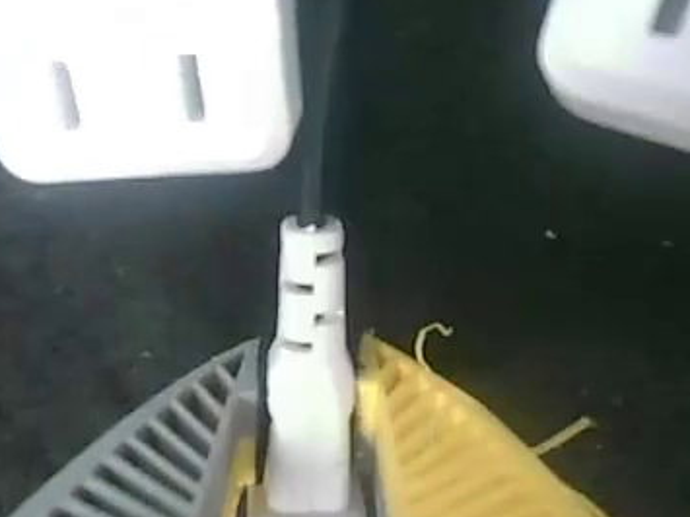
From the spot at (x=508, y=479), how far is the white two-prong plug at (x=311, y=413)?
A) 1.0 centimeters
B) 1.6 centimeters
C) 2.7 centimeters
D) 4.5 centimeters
C)

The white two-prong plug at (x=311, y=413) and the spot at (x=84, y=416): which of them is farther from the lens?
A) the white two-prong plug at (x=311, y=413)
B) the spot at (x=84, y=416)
B)

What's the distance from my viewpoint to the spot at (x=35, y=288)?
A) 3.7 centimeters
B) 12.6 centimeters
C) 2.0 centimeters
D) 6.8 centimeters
B)

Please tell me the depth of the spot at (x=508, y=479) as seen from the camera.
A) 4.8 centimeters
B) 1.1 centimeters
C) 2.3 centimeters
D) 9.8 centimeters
D)

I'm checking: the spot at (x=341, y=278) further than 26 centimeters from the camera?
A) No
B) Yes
A)

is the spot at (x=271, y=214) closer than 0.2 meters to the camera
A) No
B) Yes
B)

